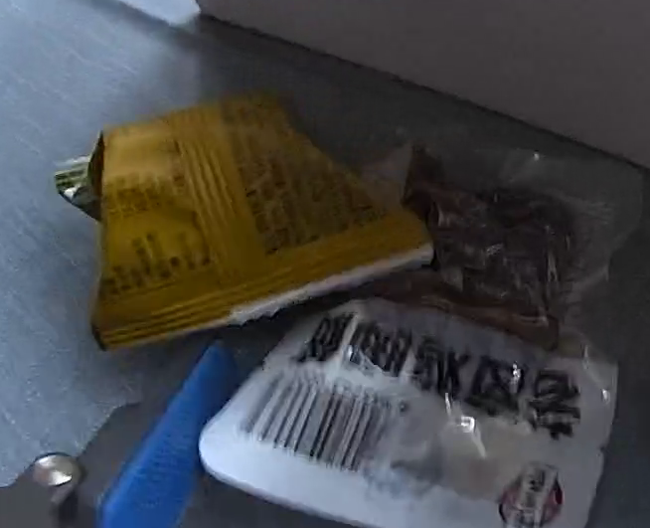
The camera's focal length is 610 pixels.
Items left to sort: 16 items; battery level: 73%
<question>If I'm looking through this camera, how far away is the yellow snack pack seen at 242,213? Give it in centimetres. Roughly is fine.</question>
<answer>11 centimeters</answer>
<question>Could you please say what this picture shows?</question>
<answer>A crumpled yellow packet, a white packet with a barcode and a clear wrapper with something dark brown inside lie together on a grey surface.</answer>
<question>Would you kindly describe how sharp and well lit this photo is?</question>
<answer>The photo is dim and rather blurry, so the printed text is hard to read.</answer>
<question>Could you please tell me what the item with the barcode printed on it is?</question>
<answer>A white plastic packet</answer>
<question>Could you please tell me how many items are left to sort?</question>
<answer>16 items</answer>
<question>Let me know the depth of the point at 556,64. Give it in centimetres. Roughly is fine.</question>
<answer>13 centimeters</answer>
